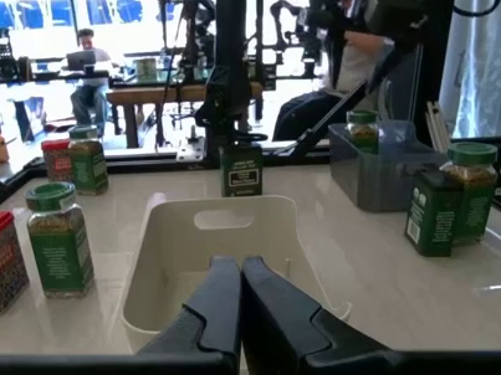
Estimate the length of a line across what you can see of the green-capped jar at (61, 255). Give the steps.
Actual size: about 11.9 cm
Edge pixels: (47, 181), (70, 296)
Apparent size = sqrt((70 - 47)^2 + (296 - 181)^2) = 117 px
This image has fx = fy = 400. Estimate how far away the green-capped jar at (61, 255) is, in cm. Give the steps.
Distance from the camera = focal length * actual size / apparent size = 400 * 11.9 / 117 = 40.7 cm
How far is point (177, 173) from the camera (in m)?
0.76
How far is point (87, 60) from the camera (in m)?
2.96
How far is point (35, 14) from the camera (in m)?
3.20
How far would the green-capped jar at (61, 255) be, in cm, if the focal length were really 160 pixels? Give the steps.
Distance from the camera = focal length * actual size / apparent size = 160 * 11.9 / 117 = 16.3 cm
